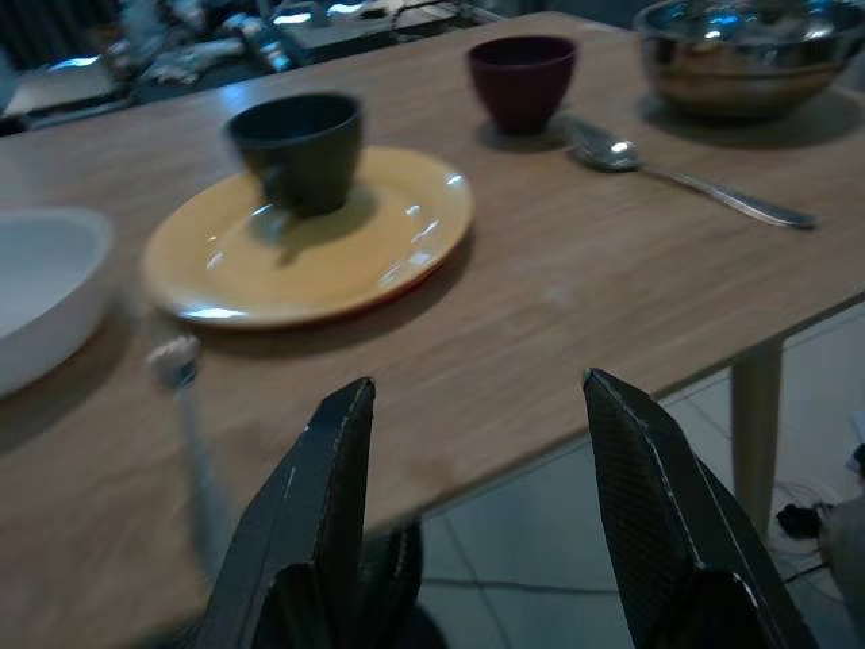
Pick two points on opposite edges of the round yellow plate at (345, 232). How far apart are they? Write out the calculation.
True span ~ 20.2 cm
Opposite edges: (142, 277), (474, 205)
Apparent span = sqrt((474 - 142)**2 + (277 - 205)**2) = 340 px
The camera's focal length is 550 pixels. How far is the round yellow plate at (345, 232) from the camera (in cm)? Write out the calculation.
Depth = focal length * true span / apparent span = 550 * 20.2 / 340 = 32.7 cm
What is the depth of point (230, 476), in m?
0.221
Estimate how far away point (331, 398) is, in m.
0.096
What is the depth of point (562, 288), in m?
0.296
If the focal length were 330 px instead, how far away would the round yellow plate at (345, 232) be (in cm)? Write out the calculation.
Depth = focal length * true span / apparent span = 330 * 20.2 / 340 = 19.6 cm
